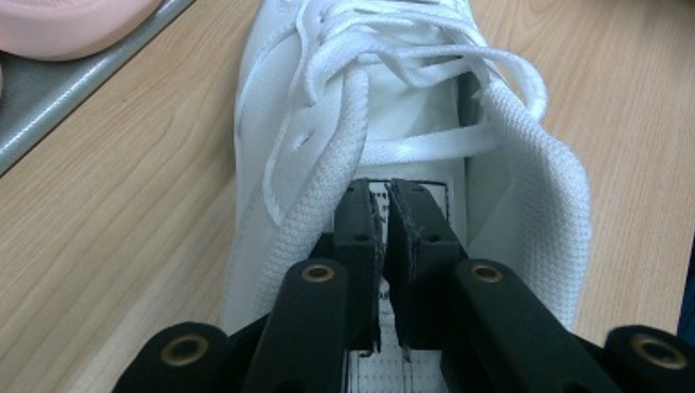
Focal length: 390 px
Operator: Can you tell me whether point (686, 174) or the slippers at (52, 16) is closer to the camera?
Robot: The slippers at (52, 16).
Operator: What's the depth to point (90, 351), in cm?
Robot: 14.2cm.
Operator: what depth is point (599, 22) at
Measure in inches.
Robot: 10.1in.
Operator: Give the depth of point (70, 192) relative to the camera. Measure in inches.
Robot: 6.4in.
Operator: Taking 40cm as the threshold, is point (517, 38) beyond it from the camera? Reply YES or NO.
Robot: NO.
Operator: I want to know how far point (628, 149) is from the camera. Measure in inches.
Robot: 8.6in.
